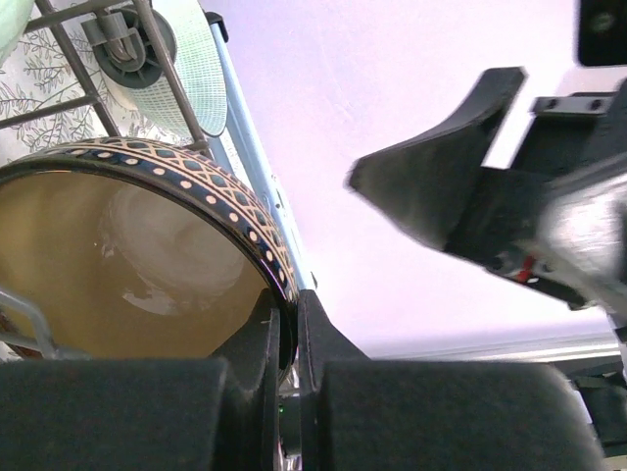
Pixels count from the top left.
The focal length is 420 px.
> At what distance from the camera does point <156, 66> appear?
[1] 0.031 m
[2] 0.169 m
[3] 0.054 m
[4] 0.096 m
2
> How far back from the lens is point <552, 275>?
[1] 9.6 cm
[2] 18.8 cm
2
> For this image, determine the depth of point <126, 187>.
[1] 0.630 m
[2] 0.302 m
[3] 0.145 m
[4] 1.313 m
3
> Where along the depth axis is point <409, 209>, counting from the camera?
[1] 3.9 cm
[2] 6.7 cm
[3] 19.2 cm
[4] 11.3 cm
3
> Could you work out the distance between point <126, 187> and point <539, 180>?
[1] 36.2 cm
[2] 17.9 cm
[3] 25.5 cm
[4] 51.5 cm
2
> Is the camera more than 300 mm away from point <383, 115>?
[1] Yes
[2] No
1
